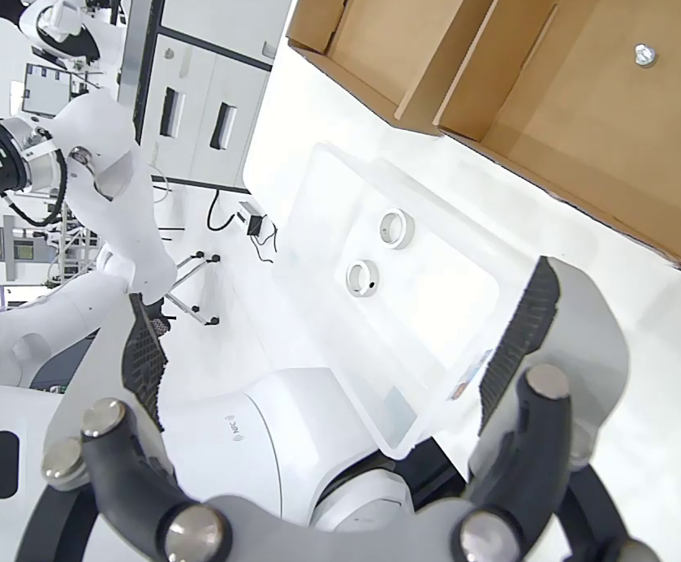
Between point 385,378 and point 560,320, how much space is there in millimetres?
408

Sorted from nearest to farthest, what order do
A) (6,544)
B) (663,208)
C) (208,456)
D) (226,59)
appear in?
(663,208), (6,544), (208,456), (226,59)

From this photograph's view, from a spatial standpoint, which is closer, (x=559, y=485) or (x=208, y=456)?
(x=559, y=485)

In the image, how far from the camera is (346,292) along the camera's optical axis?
55.1 cm

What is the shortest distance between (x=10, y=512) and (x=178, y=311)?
3.805 metres

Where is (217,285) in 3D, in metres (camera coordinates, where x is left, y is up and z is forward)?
(1.068, -0.049, 3.284)

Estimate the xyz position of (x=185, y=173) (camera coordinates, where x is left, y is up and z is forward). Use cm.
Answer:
(41.3, 27.5, 100.6)

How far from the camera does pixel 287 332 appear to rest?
2294 mm

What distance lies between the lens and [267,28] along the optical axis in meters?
0.913

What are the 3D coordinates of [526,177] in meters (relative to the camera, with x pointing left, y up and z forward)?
(-0.139, 0.078, 0.290)

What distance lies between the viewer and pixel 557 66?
0.322 m

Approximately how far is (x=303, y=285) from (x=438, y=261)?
0.189 meters

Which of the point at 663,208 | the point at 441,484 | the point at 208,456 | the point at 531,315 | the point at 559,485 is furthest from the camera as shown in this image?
the point at 441,484

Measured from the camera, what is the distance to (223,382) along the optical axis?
3161 millimetres

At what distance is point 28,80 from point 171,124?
580.0 cm

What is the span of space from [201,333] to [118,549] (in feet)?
11.191

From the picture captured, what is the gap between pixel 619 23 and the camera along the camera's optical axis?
282mm

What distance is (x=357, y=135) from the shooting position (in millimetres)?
544

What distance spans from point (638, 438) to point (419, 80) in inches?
13.84

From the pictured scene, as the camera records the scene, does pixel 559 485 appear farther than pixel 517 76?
No

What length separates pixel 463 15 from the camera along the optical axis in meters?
0.333

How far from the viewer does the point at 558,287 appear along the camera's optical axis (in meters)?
0.092

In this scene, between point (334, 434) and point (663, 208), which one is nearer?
point (663, 208)
